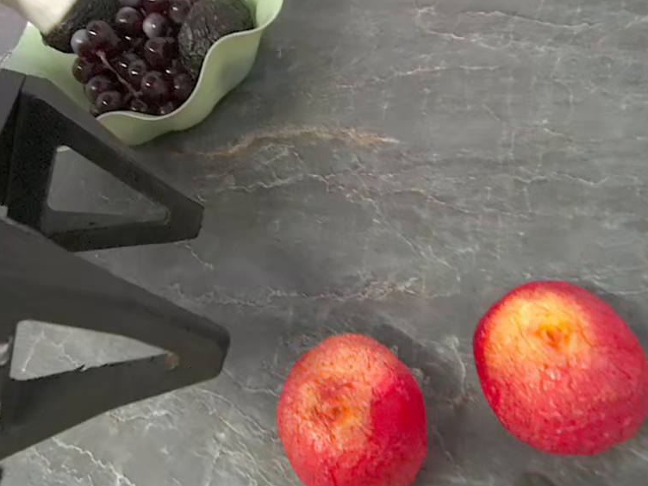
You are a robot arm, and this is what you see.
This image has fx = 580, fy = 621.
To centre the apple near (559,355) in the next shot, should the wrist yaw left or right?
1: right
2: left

1

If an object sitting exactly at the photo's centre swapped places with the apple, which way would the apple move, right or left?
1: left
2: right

1

